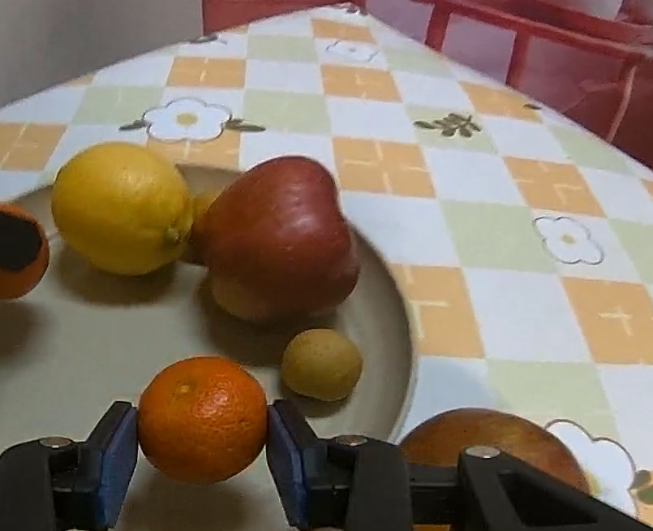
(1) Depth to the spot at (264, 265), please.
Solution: 20.3 centimeters
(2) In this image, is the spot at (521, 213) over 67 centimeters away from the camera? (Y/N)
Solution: N
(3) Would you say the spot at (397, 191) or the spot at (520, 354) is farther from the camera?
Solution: the spot at (397, 191)
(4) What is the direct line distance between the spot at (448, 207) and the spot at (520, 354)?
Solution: 10.0 centimeters
